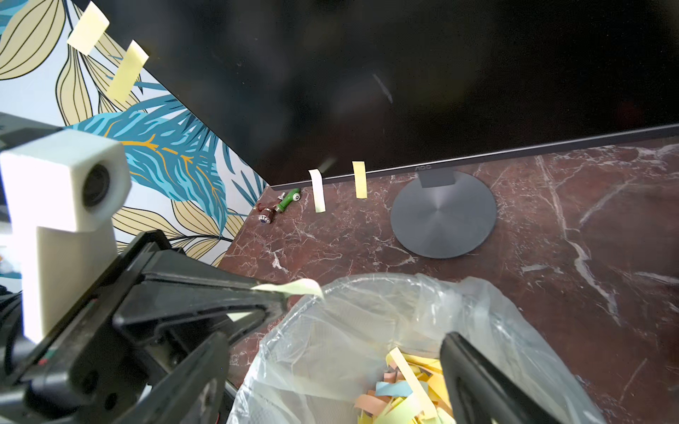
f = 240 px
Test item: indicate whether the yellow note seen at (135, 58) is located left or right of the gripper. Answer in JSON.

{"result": "left"}

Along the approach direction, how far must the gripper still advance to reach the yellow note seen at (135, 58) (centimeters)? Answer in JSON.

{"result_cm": 27.7}

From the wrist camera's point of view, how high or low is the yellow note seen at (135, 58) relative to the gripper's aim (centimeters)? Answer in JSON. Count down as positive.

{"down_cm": -11.2}

